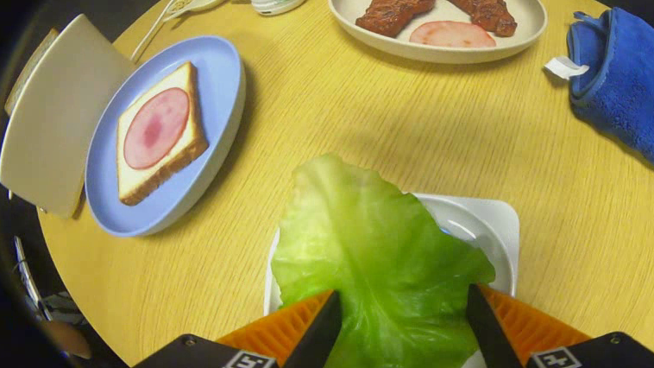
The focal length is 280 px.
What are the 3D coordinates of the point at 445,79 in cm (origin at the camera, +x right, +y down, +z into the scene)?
(10.8, -11.8, 23.7)

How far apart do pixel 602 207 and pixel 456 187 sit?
151mm

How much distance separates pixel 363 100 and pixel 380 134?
0.044 m

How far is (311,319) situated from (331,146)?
167 millimetres

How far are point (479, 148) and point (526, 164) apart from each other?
0.046 metres

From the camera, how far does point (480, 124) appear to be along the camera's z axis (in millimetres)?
216

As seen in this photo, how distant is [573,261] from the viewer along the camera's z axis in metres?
0.164

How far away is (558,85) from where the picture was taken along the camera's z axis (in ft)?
0.672

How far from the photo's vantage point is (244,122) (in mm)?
275

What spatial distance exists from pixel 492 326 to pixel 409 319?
0.146 feet

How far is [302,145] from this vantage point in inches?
9.87

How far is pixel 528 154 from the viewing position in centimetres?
19.8

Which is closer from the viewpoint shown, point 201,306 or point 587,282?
point 587,282

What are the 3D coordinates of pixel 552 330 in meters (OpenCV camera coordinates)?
(0.083, 0.069, 0.070)

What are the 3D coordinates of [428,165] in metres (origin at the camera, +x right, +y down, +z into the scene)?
(0.081, -0.017, 0.218)

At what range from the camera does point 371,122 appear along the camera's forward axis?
24.1cm

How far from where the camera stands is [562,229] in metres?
0.174

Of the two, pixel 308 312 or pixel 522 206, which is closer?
pixel 308 312

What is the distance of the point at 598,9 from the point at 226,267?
693mm

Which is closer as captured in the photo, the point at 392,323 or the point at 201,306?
the point at 392,323

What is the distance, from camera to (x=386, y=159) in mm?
228
